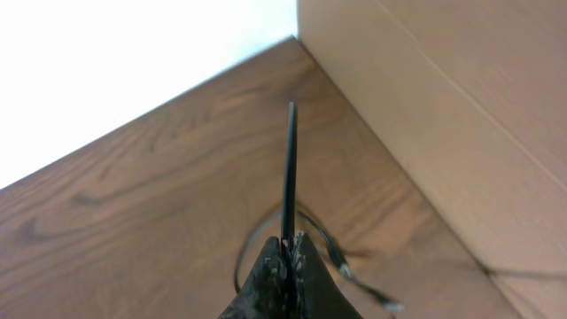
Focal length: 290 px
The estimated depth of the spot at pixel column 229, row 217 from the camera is 0.36 metres.
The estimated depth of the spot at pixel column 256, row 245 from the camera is 0.35 metres.
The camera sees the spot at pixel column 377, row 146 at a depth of 0.39 metres.
